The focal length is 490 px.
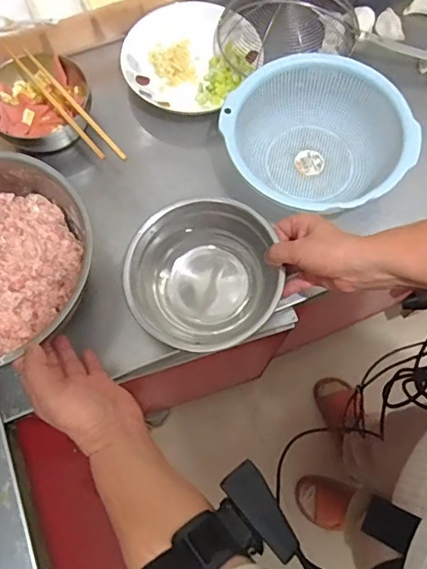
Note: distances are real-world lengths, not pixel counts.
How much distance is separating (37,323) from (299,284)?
0.295m

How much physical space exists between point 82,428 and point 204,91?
1.653 ft

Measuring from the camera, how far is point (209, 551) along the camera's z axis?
33.5 cm

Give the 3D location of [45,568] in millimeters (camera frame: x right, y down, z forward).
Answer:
(-180, 303, 535)

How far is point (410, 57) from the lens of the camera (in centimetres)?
70.0

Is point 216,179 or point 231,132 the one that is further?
point 216,179

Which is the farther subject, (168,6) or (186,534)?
(168,6)

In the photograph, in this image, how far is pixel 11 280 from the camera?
1.767 feet

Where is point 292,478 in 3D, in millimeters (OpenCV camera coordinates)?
(196, 480, 1233)

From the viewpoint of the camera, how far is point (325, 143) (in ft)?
2.187

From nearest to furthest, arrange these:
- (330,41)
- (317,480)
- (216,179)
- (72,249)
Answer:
(72,249)
(216,179)
(330,41)
(317,480)

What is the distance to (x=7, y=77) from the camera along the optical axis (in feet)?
2.210

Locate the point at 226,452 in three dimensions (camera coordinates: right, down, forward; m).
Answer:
(0.035, 0.437, 1.299)

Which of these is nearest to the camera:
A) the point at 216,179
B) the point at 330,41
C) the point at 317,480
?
the point at 216,179

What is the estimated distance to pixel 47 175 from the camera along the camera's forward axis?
21.84 inches

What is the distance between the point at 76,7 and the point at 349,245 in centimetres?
54.1

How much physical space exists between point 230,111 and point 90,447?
0.417m

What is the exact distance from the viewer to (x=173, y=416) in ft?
4.327

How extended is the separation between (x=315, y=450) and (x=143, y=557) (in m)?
0.996

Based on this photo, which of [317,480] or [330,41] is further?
[317,480]

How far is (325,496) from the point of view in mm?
1234

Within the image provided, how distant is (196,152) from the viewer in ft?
2.195

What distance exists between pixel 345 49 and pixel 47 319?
1.887 feet
